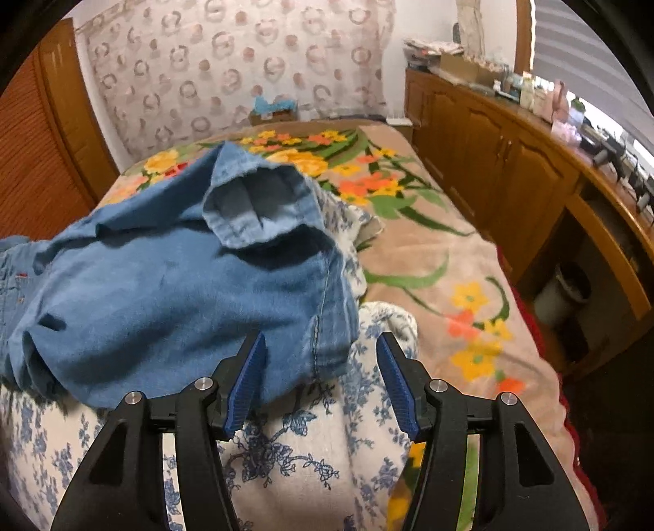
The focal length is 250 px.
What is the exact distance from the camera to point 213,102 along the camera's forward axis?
140.1cm

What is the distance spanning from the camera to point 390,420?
268 mm

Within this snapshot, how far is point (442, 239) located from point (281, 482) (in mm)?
556

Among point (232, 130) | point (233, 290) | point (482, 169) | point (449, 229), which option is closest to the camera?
point (233, 290)

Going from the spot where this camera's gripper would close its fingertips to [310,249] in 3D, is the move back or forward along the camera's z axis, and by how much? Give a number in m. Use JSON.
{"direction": "forward", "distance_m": 0.023}

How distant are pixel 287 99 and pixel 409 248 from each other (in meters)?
1.582

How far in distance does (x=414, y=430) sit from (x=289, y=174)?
0.172 metres

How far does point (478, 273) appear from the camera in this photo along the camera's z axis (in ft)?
1.513

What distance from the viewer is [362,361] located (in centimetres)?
32.3

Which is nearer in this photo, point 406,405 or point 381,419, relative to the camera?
point 406,405

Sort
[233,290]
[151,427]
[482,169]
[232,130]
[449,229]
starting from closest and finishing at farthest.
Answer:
1. [151,427]
2. [233,290]
3. [449,229]
4. [482,169]
5. [232,130]

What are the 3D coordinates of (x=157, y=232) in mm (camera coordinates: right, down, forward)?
(-154, -37, 200)

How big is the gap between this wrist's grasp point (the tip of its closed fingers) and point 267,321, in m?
0.031

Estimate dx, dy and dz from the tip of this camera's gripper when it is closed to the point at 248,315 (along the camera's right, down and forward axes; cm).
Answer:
(-4.0, -1.2, 0.4)

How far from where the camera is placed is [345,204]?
513 millimetres

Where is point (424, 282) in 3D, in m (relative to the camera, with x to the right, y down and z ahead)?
(0.202, 0.021, 0.459)

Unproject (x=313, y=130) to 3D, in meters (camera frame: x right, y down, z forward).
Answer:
(-0.031, -0.633, 1.005)

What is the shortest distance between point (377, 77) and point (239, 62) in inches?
38.05

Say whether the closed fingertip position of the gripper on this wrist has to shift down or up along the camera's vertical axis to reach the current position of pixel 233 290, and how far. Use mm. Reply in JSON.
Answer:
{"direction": "up", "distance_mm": 25}

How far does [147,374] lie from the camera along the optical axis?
0.125 metres

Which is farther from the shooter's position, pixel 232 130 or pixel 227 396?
pixel 232 130

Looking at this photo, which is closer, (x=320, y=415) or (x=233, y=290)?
(x=320, y=415)

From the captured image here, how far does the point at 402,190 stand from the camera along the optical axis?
0.651 metres

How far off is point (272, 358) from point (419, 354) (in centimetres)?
33.1

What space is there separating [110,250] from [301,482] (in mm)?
259

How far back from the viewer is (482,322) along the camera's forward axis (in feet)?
1.275

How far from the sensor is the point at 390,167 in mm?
739
